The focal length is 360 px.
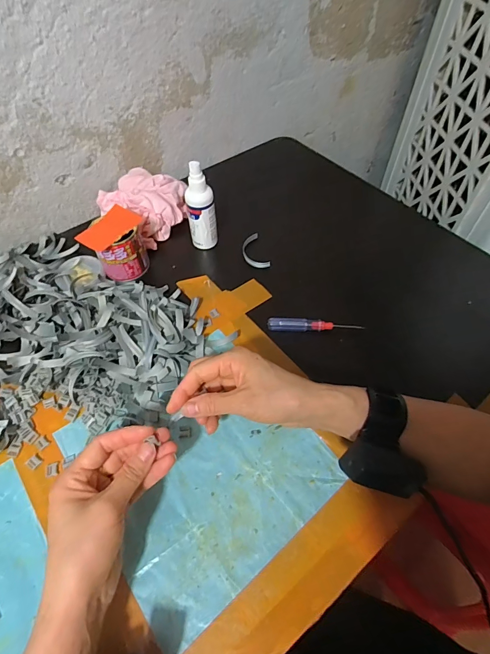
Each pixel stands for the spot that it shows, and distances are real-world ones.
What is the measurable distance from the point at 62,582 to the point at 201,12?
0.672 metres

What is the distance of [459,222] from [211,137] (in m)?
0.501

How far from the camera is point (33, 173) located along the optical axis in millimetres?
503

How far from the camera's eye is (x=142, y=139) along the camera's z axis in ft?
1.866

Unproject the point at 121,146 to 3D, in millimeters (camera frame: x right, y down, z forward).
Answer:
(-191, -280, 553)

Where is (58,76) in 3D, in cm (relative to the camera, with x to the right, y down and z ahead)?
(-23.5, -31.6, 44.9)

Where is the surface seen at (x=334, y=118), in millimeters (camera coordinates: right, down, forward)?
(204, -477, 817)

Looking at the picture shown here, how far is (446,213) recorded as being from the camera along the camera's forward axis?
0.738 meters

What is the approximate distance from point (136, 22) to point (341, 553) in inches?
25.90

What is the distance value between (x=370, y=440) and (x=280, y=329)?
0.191m

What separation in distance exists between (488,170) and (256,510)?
0.658 meters

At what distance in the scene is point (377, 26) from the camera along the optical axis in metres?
0.713

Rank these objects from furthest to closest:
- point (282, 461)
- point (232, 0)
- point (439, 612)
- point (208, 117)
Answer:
point (439, 612), point (208, 117), point (232, 0), point (282, 461)

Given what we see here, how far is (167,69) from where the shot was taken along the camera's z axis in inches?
20.66

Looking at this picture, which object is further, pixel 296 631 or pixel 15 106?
pixel 15 106

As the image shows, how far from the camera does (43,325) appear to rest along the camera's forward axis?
46.1 centimetres

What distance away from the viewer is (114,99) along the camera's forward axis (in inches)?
19.89

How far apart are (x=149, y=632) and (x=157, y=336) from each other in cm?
27.7

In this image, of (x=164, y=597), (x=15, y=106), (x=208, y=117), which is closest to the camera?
(x=164, y=597)

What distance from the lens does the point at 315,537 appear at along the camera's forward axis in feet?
1.079

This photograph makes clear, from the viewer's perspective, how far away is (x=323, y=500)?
0.347 metres

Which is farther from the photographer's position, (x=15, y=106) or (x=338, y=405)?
(x=15, y=106)

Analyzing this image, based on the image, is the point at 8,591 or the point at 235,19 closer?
the point at 8,591
